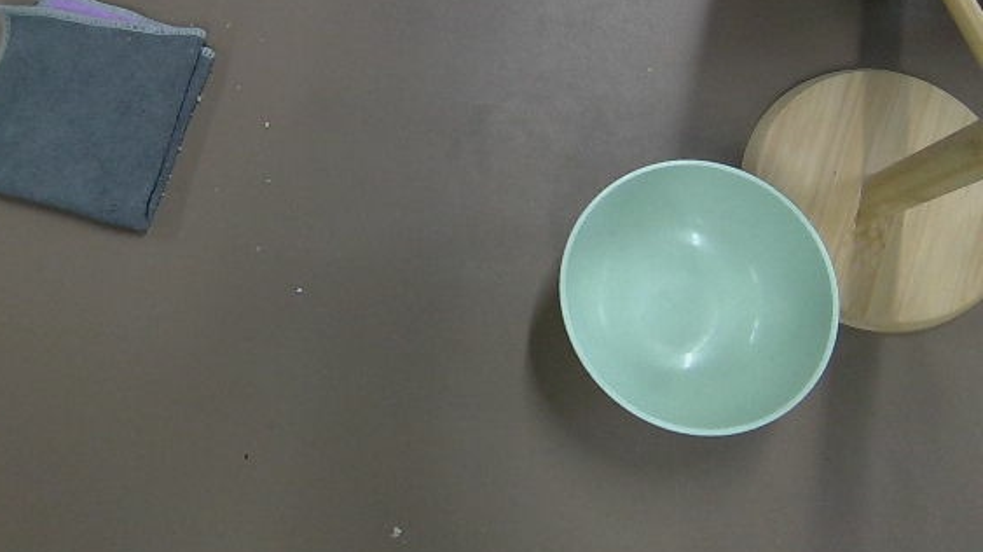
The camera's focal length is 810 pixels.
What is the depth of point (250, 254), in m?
0.462
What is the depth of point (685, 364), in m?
0.429
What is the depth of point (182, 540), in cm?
42.4
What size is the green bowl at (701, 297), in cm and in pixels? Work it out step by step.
True size ≈ 13.3 cm
Opposite edges: (561, 297), (837, 297)
Apparent size = 837 - 561 = 276 px
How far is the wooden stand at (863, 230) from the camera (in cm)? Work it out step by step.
True size ≈ 14.7 cm
Opposite edges: (863, 70), (863, 327)
Apparent size = 327 - 70 = 257 px
Depth = focal length × true size / apparent size = 810 × 14.7 / 257 = 46.3 cm
